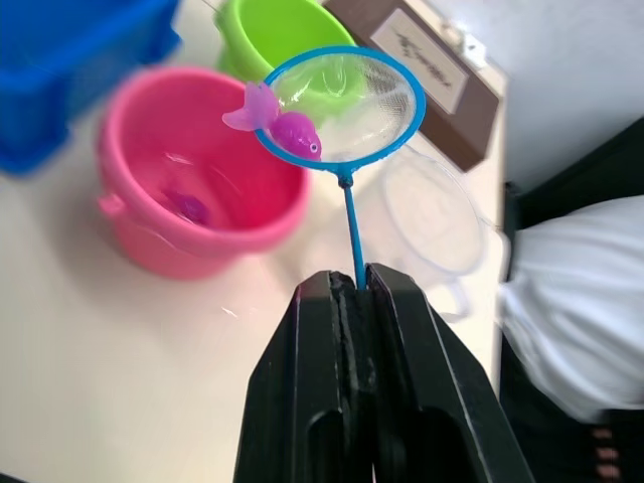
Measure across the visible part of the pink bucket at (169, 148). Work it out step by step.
Actual size ~ 10.5 cm
Edges: (124, 86), (246, 253)
Size in pixels = sqrt((246 - 124)**2 + (253 - 86)**2) = 207 px
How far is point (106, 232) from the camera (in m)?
0.240
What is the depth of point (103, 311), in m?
0.224
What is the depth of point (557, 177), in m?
0.817
